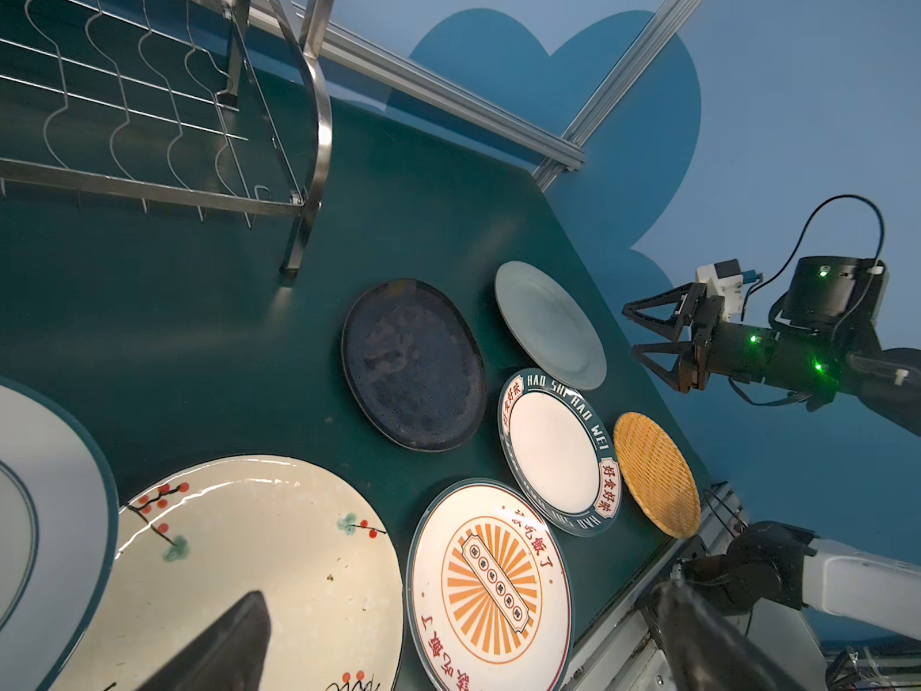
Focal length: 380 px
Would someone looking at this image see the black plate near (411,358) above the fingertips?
Yes

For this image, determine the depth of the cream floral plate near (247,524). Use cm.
About 25.5 cm

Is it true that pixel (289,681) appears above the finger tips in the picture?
No

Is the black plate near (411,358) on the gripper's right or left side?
Left

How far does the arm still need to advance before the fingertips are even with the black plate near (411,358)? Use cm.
About 30.5 cm

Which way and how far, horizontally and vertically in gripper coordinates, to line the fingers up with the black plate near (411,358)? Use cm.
Left: 4.8 cm, down: 7.2 cm

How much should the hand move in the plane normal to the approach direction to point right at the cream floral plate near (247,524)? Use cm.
Left: 14.0 cm, down: 10.5 cm

